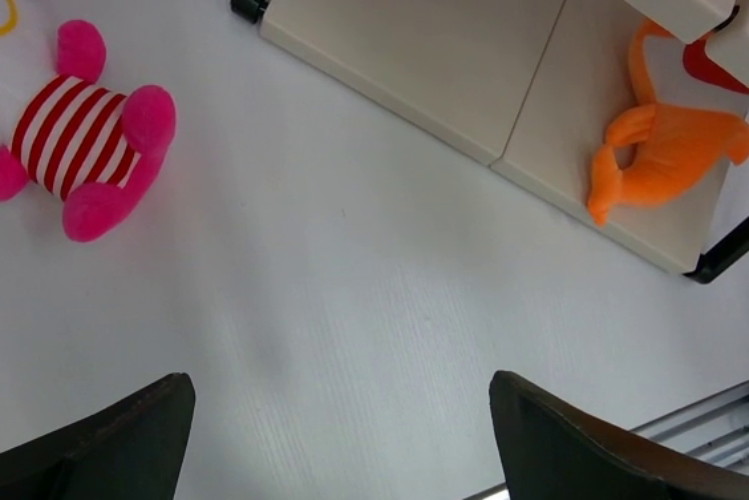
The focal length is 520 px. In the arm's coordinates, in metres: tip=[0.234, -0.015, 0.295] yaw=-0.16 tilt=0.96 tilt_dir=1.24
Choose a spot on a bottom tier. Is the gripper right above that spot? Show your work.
Bottom tier: pixel (436, 67)
Going straight down, the gripper lands at: (263, 366)
Offset right in the image ≈ 0.142 m
Offset up in the image ≈ 0.254 m
Image right, in the arm's axes = (cos(yaw), sin(yaw)) = (cos(-0.16), sin(-0.16)) = (0.987, -0.159)
Image up, in the arm's axes = (-sin(yaw), cos(yaw)) = (0.159, 0.987)
Move = offset right × image right + offset up × image up = 0.142 × (0.987, -0.159) + 0.254 × (0.159, 0.987) = (0.181, 0.228) m
Target = tip + move = (0.234, -0.015) + (0.181, 0.228) = (0.415, 0.213) m
Distance to move = √(0.181² + 0.228²) = 0.291 m
Lined up (within 0.02 m)? 0.291 ≥ 0.02, so no
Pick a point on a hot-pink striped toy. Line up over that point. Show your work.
Hot-pink striped toy: pixel (85, 133)
Going straight down, the gripper lands at: (263, 366)
Offset right in the image ≈ -0.123 m
Offset up in the image ≈ 0.155 m
Image right, in the arm's axes = (cos(yaw), sin(yaw)) = (cos(-0.16), sin(-0.16)) = (0.987, -0.159)
Image up, in the arm's axes = (-sin(yaw), cos(yaw)) = (0.159, 0.987)
Move = offset right × image right + offset up × image up = -0.123 × (0.987, -0.159) + 0.155 × (0.159, 0.987) = (-0.097, 0.173) m
Target = tip + move = (0.234, -0.015) + (-0.097, 0.173) = (0.137, 0.158) m
Distance to move = √((-0.097)² + 0.173²) = 0.198 m
Lined up already (within 0.02 m)? 0.198 ≥ 0.02, so no
